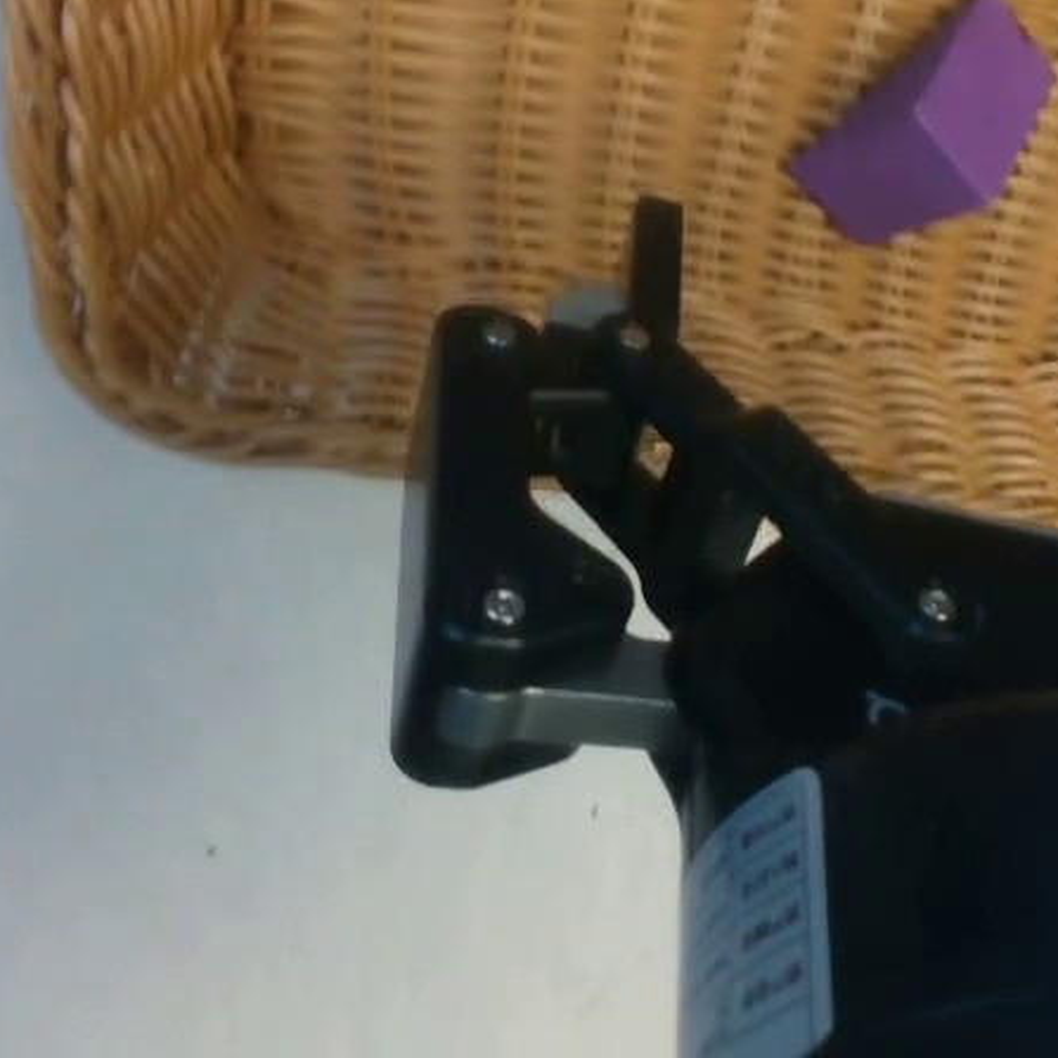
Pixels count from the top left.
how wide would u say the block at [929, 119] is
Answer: 39 millimetres
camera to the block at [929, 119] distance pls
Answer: 302 millimetres
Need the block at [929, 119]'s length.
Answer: 59 millimetres
